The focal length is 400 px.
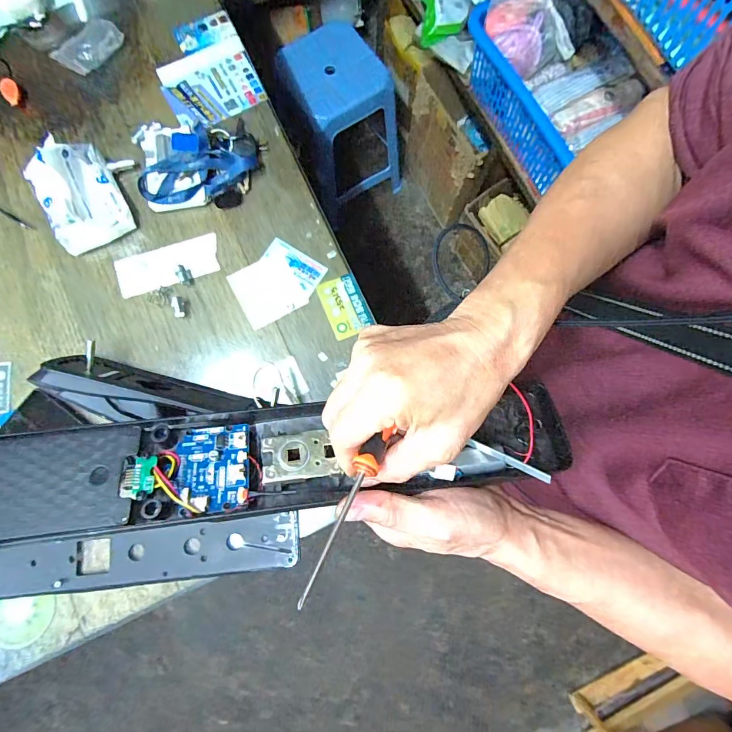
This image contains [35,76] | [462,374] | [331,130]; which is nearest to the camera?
[462,374]

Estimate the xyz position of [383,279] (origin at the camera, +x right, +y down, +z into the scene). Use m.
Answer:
(0.060, -0.298, 1.365)

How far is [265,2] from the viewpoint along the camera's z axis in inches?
42.05

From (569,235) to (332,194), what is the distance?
46.78 inches

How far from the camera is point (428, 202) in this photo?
1.427 meters

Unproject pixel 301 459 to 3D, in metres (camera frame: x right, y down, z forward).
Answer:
(-0.044, 0.064, 0.272)

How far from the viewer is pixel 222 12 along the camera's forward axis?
636mm

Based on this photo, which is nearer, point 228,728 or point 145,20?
point 145,20

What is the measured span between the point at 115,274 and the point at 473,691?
1.459 meters

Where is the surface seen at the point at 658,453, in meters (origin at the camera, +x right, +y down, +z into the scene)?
(0.168, 0.050, 0.229)

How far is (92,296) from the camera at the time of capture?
562 mm

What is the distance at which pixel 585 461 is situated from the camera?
0.308 m

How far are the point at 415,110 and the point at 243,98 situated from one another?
0.750 m

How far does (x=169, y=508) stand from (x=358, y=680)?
1.328 meters

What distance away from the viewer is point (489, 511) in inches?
10.18

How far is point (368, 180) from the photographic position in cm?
131.6

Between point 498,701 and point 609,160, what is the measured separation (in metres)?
1.522

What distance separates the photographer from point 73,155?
55.5 centimetres

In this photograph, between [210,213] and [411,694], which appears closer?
[210,213]

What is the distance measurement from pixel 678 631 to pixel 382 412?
0.256 metres

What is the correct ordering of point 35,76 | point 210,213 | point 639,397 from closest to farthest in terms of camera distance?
point 639,397 < point 210,213 < point 35,76

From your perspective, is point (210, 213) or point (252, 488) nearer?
point (252, 488)

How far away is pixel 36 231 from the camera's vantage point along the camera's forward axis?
22.86 inches
